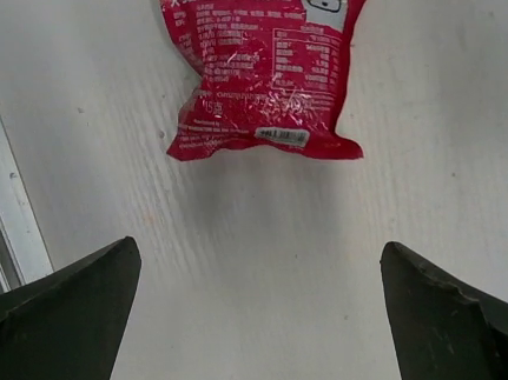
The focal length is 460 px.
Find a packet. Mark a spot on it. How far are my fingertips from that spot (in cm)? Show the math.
Where the fingertips would meet: at (258, 251), depth ~ 14.9 cm
Packet: at (266, 34), depth ~ 18.2 cm
Ahead = object depth - fingertip depth = 18.2 - 14.9 = 3.3 cm
Right of the fingertips ~ 0.2 cm
Down from the fingertips ~ -8.2 cm
Distance = sqrt(ahead**2 + right**2 + down**2) = sqrt(3.3**2 + 0.2**2 + (-8.2)**2) = 8.8 cm
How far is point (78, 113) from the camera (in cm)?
20.5
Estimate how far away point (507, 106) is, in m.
0.21
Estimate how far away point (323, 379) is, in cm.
23.5
